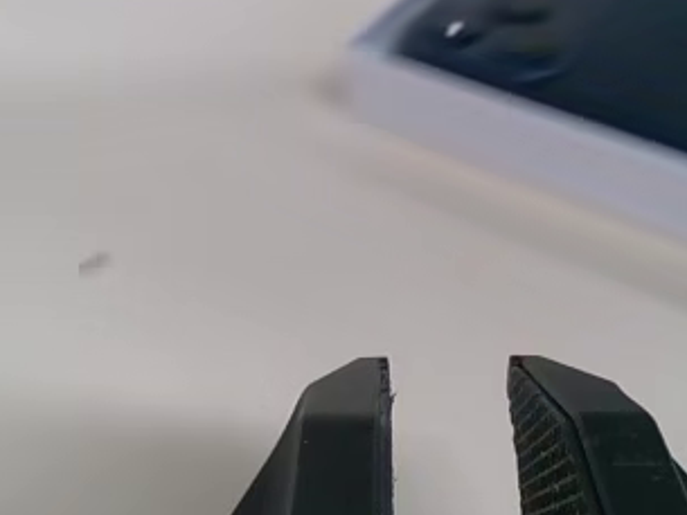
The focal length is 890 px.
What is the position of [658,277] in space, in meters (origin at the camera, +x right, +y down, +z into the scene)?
(0.058, 0.004, 0.161)

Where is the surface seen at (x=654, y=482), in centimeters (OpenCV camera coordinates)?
(2.4, 1.8, 6.8)

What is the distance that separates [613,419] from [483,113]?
0.361 feet

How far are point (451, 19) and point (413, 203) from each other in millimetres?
47

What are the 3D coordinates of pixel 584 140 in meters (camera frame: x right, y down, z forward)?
(0.045, -0.022, 0.167)

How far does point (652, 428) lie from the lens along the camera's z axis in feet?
0.241

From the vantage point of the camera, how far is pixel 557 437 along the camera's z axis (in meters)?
0.076

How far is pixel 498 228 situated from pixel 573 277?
0.018 metres

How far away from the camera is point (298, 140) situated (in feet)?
0.625

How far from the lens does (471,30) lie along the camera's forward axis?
0.629 feet

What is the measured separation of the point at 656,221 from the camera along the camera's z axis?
0.551 feet

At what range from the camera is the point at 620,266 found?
0.534 ft

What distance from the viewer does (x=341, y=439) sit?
0.075 meters

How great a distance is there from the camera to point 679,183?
0.162 m

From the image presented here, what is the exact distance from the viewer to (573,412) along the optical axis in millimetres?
76
